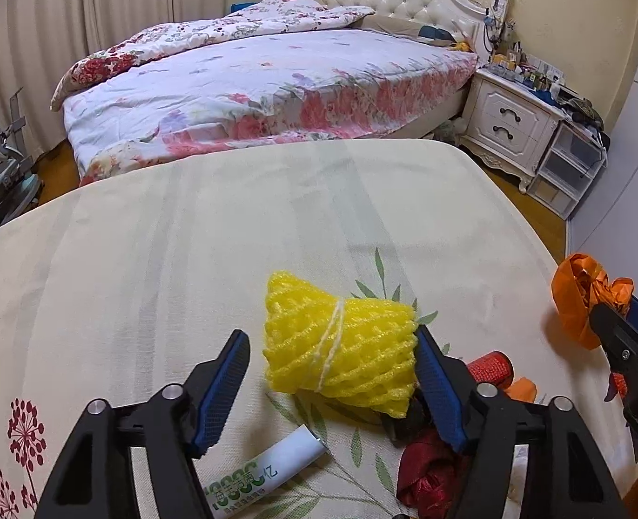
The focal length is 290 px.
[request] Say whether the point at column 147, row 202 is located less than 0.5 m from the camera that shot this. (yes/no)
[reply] Yes
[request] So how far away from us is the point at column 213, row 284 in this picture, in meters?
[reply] ~0.169 m
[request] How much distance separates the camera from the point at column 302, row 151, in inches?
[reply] ~10.3 in
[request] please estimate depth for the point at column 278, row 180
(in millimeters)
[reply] ~233 mm
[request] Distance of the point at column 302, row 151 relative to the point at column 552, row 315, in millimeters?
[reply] ~260 mm
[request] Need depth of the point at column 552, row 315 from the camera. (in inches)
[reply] ~6.2 in
